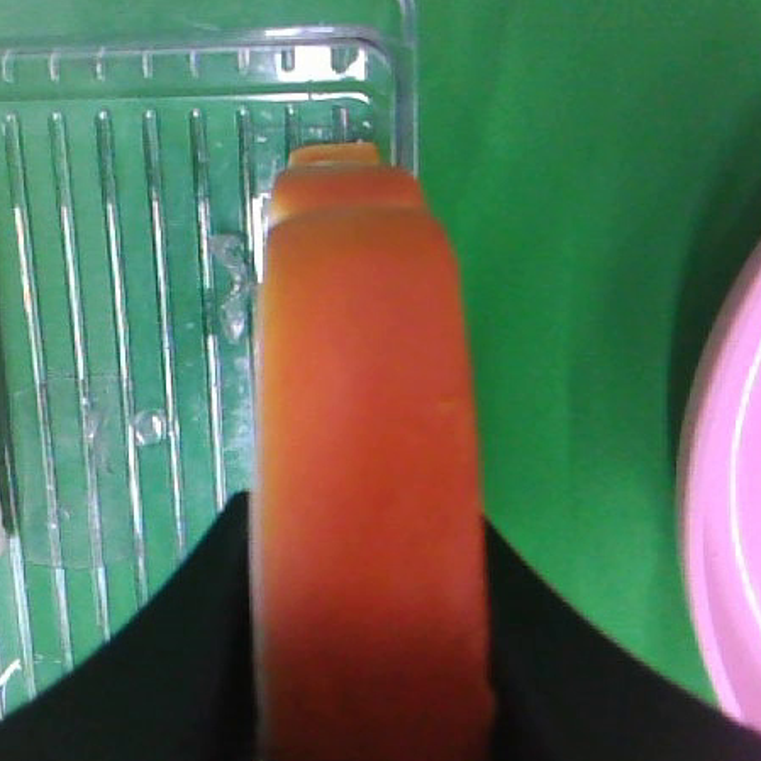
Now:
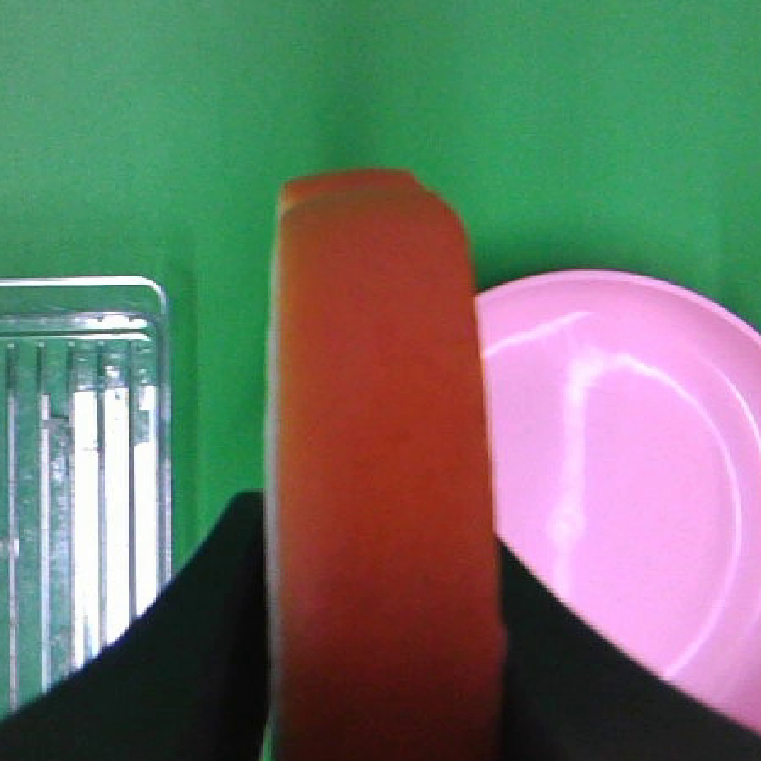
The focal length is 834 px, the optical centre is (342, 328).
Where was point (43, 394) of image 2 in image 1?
[204, 195]
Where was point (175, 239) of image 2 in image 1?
out of view
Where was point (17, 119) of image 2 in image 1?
out of view
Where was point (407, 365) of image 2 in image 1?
moved
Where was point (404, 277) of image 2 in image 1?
moved
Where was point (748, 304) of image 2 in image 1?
out of view
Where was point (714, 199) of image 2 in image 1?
out of view
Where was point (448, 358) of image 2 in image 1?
moved
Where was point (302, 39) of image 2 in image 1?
out of view
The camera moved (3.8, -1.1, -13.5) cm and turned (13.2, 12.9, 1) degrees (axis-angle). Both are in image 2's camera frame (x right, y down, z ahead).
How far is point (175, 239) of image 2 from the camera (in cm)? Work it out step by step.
In image 1: out of view, so can't triangulate
Depth ~ 33.0 cm
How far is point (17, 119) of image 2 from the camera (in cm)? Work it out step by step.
In image 1: out of view, so can't triangulate
Depth ~ 32.3 cm
